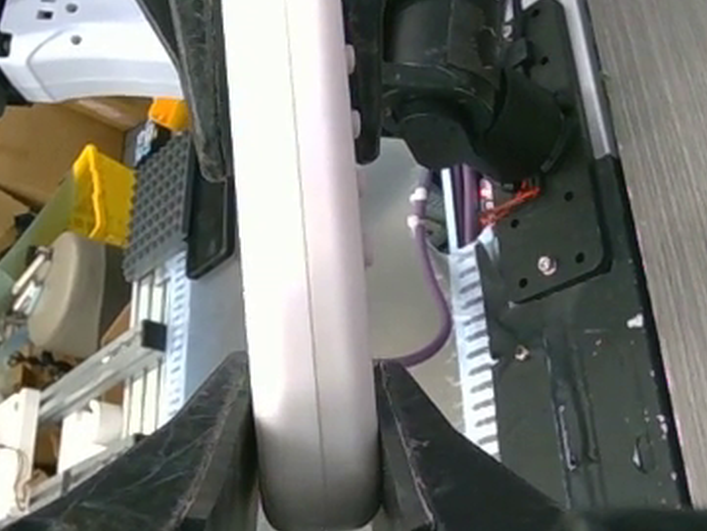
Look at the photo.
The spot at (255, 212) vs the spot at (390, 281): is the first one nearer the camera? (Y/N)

Y

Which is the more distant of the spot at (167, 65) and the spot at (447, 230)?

The spot at (447, 230)

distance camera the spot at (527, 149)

0.491 meters

